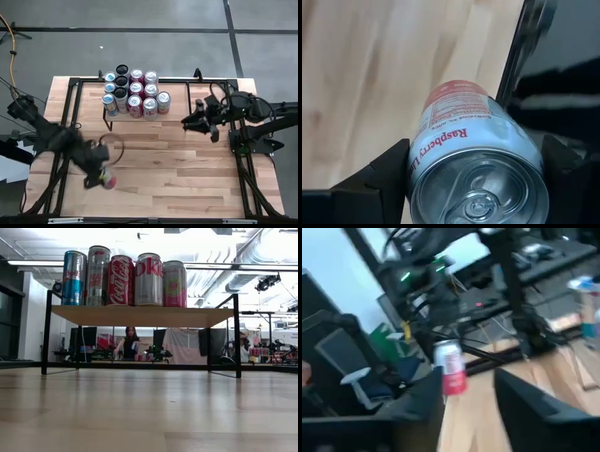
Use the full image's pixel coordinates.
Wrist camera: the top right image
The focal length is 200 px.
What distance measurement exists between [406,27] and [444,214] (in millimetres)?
293

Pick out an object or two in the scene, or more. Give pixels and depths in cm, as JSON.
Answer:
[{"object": "can", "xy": [473, 162], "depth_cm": 7.5}]

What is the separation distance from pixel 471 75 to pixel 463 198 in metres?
0.298

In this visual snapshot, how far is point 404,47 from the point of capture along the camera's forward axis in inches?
12.21

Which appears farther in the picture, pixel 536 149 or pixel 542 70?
pixel 542 70

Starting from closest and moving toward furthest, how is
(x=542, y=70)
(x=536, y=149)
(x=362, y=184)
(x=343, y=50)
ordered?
1. (x=362, y=184)
2. (x=536, y=149)
3. (x=343, y=50)
4. (x=542, y=70)

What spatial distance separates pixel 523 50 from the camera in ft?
1.220

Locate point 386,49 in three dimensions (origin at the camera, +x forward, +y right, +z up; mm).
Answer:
(300, -99, 96)

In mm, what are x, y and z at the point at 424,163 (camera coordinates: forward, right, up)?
(76, -10, -20)

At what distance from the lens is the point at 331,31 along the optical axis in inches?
10.62

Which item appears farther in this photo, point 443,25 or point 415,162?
point 443,25

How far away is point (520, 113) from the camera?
38.1 centimetres

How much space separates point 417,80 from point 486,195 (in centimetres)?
26.8

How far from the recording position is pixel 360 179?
62 mm

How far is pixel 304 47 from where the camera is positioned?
259 mm

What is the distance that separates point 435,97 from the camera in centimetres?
12.4

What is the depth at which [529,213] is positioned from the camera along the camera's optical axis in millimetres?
75
